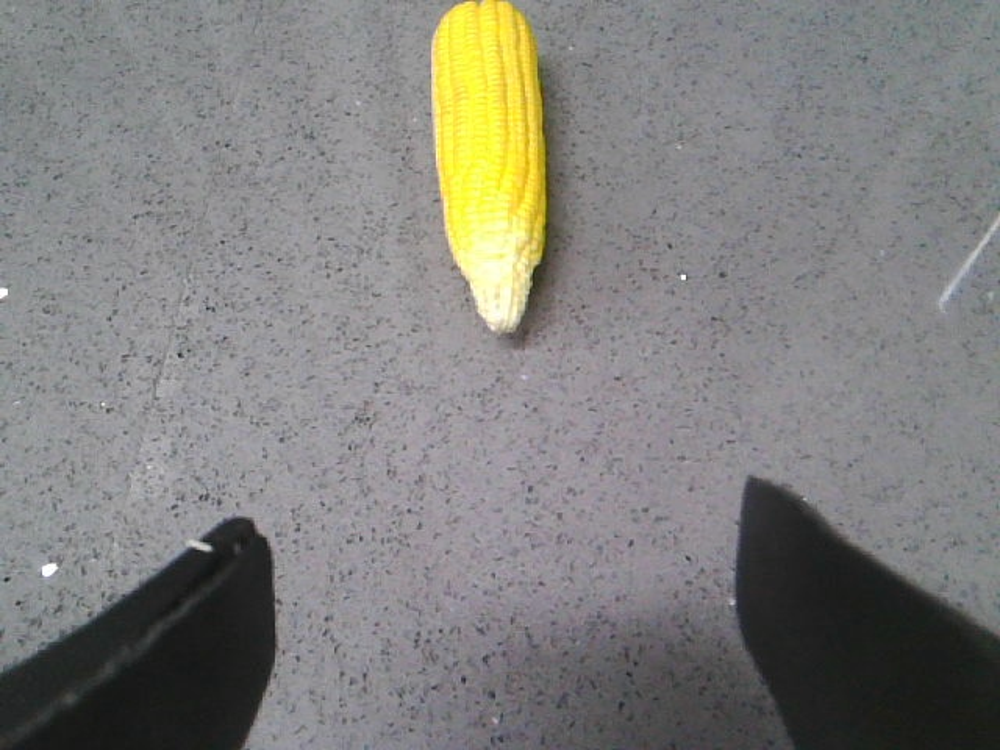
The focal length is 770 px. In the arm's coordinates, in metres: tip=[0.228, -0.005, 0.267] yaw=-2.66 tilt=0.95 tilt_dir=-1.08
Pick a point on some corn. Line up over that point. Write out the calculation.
Corn: pixel (485, 58)
Where the gripper would land: (528, 732)
Gap right in the image ≈ -0.009 m
Gap up in the image ≈ 0.268 m
Image right, in the arm's axes = (cos(yaw), sin(yaw)) = (cos(-2.66), sin(-2.66)) = (-0.886, -0.463)
Image up, in the arm's axes = (-sin(yaw), cos(yaw)) = (0.463, -0.886)
Move = gap right × image right + gap up × image up = -0.009 × (-0.886, -0.463) + 0.268 × (0.463, -0.886) = (0.132, -0.233) m
New position = tip + move = (0.228, -0.005) + (0.132, -0.233) = (0.360, -0.238) m
Distance to move = √(0.132² + (-0.233)²) = 0.268 m
Lined up to begin with (within 0.02 m)? 0.268 ≥ 0.02, so no
